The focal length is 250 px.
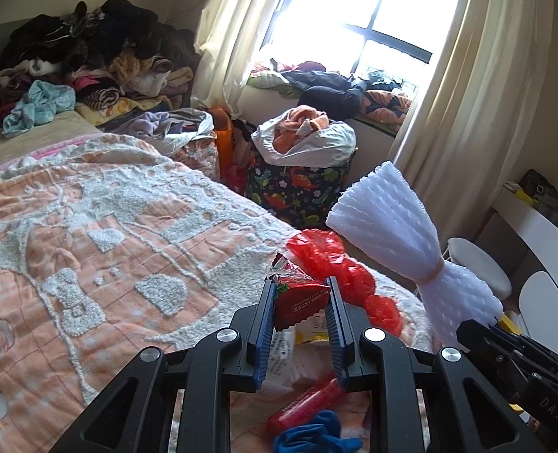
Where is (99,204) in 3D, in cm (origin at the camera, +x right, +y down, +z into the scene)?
(-29.1, -3.5, 33.2)

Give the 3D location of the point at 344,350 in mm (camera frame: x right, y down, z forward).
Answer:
(20, 39, 71)

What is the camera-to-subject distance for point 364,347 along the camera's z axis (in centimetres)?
7.2

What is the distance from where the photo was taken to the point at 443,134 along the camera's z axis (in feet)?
3.370

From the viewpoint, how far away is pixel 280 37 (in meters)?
1.917

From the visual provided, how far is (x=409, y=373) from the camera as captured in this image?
0.055 metres

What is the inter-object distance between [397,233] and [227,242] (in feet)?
0.785

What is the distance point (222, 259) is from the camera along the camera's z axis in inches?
12.17

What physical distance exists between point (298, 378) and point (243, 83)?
5.568 feet

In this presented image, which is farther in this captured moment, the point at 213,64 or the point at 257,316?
the point at 213,64

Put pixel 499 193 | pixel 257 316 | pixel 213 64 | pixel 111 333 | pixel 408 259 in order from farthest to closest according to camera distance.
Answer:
pixel 213 64 > pixel 499 193 > pixel 111 333 > pixel 408 259 > pixel 257 316

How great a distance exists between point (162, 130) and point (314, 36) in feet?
5.562

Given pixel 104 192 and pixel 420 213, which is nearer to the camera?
pixel 420 213

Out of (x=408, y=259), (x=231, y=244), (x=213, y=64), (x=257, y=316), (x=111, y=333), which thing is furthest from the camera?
(x=213, y=64)

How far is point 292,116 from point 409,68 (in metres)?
1.370

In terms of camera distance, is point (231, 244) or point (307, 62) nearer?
point (231, 244)

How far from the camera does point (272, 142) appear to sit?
3.674 feet

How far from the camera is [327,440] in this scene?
0.129 meters

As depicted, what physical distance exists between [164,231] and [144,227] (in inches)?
1.26

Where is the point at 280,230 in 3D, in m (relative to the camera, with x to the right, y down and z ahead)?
(0.003, 0.007, 0.409)

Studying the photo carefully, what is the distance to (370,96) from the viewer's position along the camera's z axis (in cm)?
128.2

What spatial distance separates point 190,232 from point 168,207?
0.236 feet

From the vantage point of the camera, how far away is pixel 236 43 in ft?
4.174
